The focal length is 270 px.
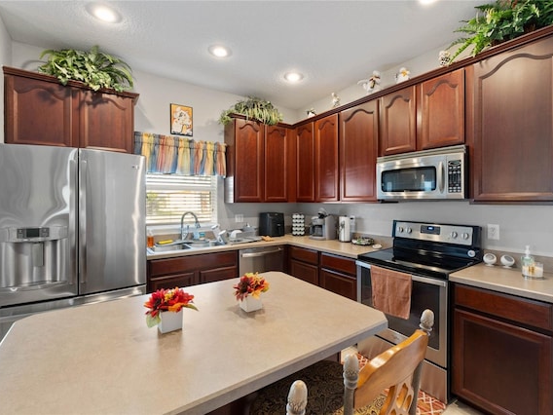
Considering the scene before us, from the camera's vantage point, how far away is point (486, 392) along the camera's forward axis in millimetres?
1679

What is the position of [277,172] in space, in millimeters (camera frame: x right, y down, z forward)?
(26, -464, 3666)

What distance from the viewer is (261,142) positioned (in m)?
3.52

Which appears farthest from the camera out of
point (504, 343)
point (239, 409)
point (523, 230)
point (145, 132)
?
point (145, 132)

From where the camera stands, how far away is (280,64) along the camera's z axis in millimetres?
2819

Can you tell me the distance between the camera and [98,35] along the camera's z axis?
2376 mm

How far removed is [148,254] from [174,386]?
2.03 metres

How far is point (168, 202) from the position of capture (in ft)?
10.8

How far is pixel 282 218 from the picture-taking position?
377cm

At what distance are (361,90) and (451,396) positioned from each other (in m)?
3.06

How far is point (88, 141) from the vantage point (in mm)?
2462

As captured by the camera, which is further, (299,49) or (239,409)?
(299,49)

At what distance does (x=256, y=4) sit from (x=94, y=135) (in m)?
1.76

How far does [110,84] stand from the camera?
8.31 ft

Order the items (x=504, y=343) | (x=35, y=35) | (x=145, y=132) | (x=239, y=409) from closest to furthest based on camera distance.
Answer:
1. (x=239, y=409)
2. (x=504, y=343)
3. (x=35, y=35)
4. (x=145, y=132)

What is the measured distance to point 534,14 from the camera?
1.65 m

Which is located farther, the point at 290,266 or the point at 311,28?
the point at 290,266

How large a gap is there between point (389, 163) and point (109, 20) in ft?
8.51

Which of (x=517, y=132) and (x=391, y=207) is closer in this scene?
(x=517, y=132)

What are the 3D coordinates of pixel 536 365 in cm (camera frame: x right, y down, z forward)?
(147, 89, 148)

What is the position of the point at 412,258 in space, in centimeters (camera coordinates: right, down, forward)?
(118, 44, 231)

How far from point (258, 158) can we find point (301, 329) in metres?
2.69

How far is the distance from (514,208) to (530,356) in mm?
1051
